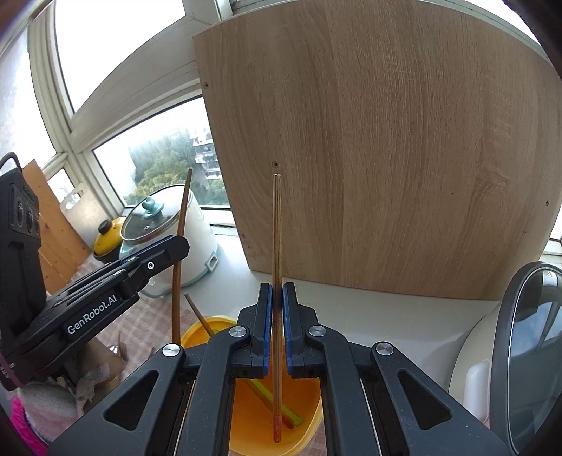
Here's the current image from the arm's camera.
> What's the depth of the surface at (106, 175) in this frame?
609 mm
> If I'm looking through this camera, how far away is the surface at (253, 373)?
64 mm
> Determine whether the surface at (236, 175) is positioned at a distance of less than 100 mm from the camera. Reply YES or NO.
NO
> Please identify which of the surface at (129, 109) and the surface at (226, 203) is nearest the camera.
the surface at (129, 109)
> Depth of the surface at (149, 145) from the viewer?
463 mm
